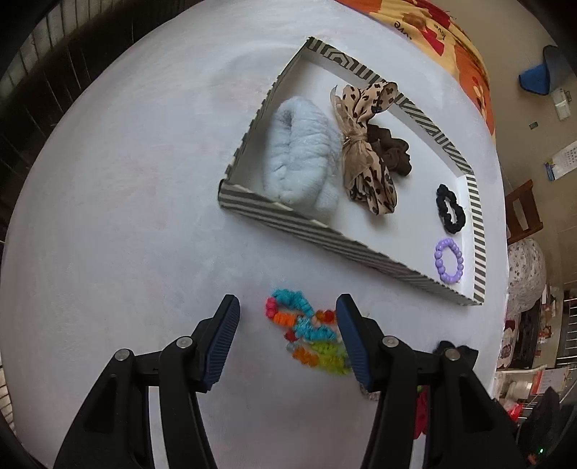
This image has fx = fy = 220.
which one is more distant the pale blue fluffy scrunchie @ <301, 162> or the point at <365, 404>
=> the point at <365, 404>
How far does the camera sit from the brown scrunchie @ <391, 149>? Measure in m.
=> 0.187 m
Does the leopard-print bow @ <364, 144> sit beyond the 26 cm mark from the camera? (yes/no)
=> no
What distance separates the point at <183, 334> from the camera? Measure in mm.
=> 113 mm
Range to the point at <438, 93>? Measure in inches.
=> 10.3 in
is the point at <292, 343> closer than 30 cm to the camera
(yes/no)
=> yes
